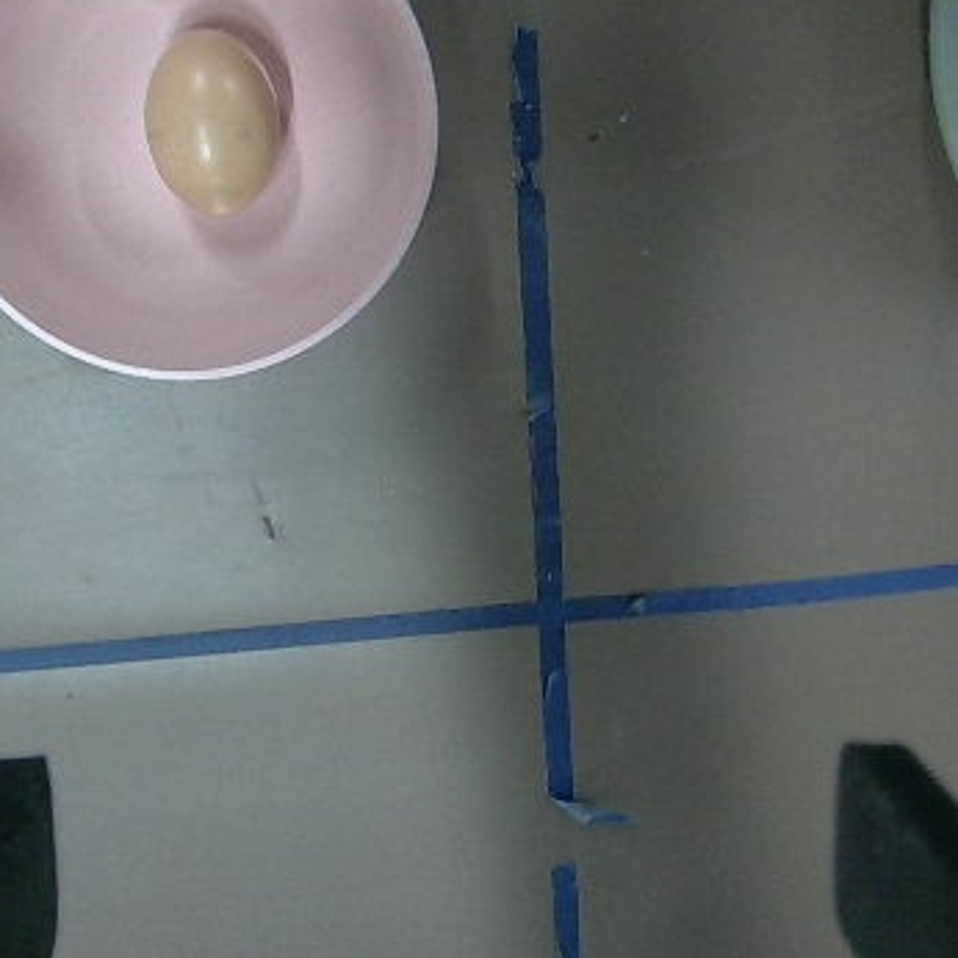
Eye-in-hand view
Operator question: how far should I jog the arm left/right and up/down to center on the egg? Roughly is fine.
left by 5 centimeters, up by 10 centimeters
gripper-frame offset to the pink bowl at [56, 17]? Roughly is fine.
left by 10 centimeters, up by 13 centimeters, forward by 26 centimeters
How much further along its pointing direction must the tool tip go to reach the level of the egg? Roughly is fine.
24 centimeters
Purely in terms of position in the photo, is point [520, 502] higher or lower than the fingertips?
higher
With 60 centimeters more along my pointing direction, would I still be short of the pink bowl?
no
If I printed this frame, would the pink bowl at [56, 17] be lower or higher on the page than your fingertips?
higher
